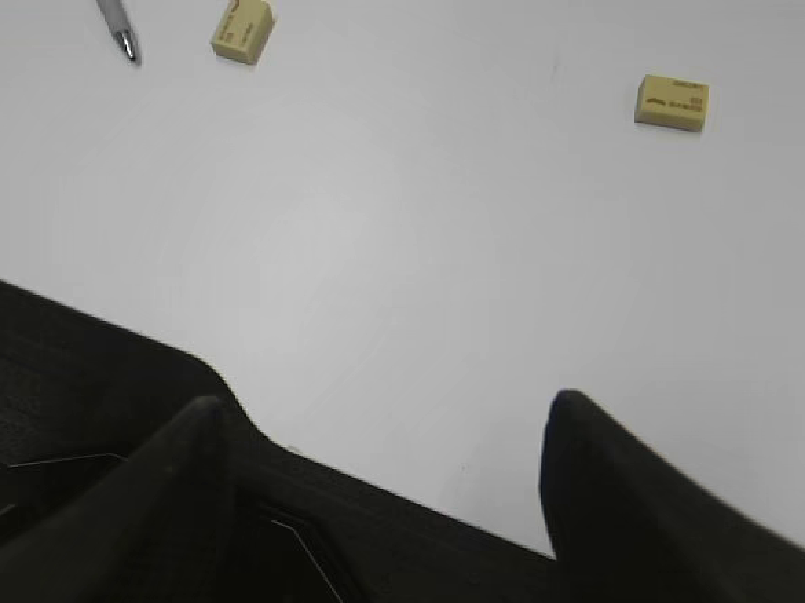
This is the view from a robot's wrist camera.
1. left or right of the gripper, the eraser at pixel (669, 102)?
right
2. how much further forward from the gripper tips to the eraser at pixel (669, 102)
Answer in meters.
0.246
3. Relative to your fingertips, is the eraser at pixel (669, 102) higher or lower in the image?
higher
